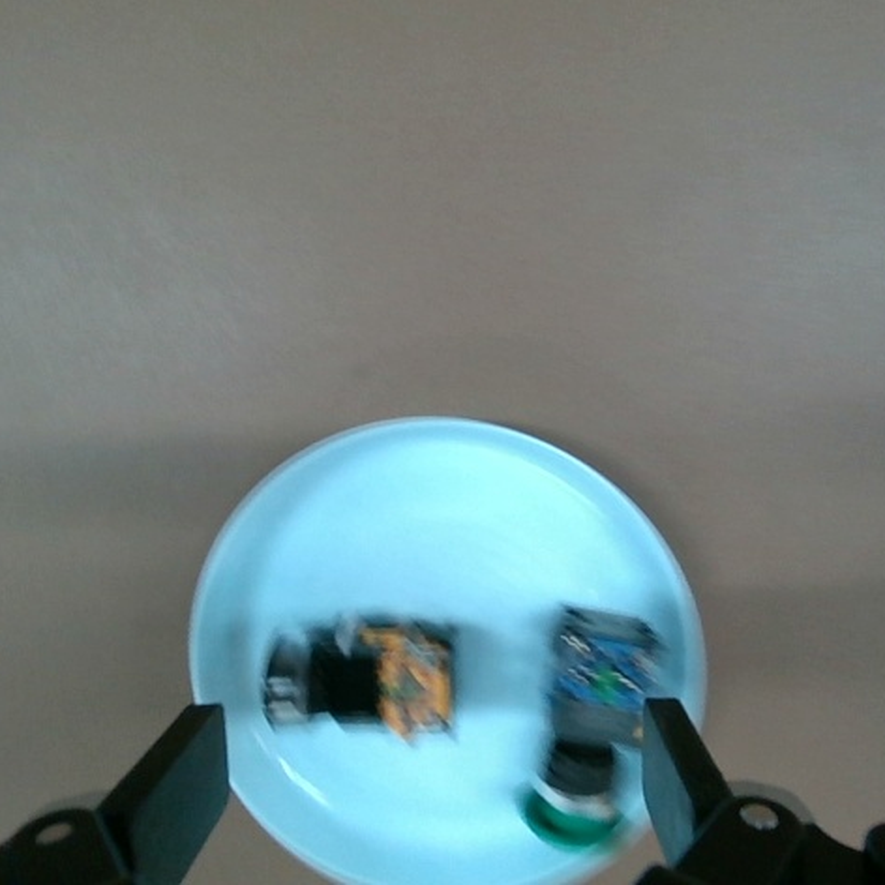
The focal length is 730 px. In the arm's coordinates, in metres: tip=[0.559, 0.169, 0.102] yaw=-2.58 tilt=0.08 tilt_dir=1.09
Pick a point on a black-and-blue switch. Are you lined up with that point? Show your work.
Black-and-blue switch: pixel (606, 664)
Going straight down, the gripper lands at: (477, 571)
Gap right in the picture ~ 0.046 m
Gap up in the picture ~ -0.026 m
Picture right, in the arm's axes = (cos(yaw), sin(yaw)) = (cos(-2.58), sin(-2.58)) = (-0.846, -0.533)
Picture up, in the arm's axes = (-sin(yaw), cos(yaw)) = (0.533, -0.846)
Move = gap right * picture right + gap up * picture up = 0.046 * (-0.846, -0.533) + (-0.026) * (0.533, -0.846) = (-0.053, -0.003) m
Goal = tip + move = (0.559, 0.169) + (-0.053, -0.003) = (0.506, 0.166) m
Length of the move = sqrt((-0.053)**2 + (-0.003)**2) = 0.053 m
Lined up (within 0.02 m)? 0.053 >= 0.02, so no
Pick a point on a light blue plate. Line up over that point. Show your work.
Light blue plate: pixel (441, 518)
Going straight down, the gripper lands at: (477, 571)
Gap right in the picture ~ -0.012 m
Gap up in the picture ~ 0.020 m
Picture right, in the arm's axes = (cos(yaw), sin(yaw)) = (cos(-2.58), sin(-2.58)) = (-0.846, -0.533)
Picture up, in the arm's axes = (-sin(yaw), cos(yaw)) = (0.533, -0.846)
Move = gap right * picture right + gap up * picture up = -0.012 * (-0.846, -0.533) + 0.020 * (0.533, -0.846) = (0.021, -0.011) m
Goal = tip + move = (0.559, 0.169) + (0.021, -0.011) = (0.580, 0.158) m
Length of the move = sqrt(0.021**2 + (-0.011)**2) = 0.024 m
Lined up already (within 0.02 m)? 0.024 >= 0.02, so no
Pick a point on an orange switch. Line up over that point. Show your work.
Orange switch: pixel (372, 672)
Going straight down, the gripper lands at: (477, 571)
Gap right in the picture ~ -0.034 m
Gap up in the picture ~ -0.026 m
Picture right, in the arm's axes = (cos(yaw), sin(yaw)) = (cos(-2.58), sin(-2.58)) = (-0.846, -0.533)
Picture up, in the arm's axes = (-sin(yaw), cos(yaw)) = (0.533, -0.846)
Move = gap right * picture right + gap up * picture up = -0.034 * (-0.846, -0.533) + (-0.026) * (0.533, -0.846) = (0.015, 0.040) m
Goal = tip + move = (0.559, 0.169) + (0.015, 0.040) = (0.574, 0.209) m
Length of the move = sqrt(0.015**2 + 0.040**2) = 0.043 m
Lined up already (within 0.02 m)? 0.043 >= 0.02, so no
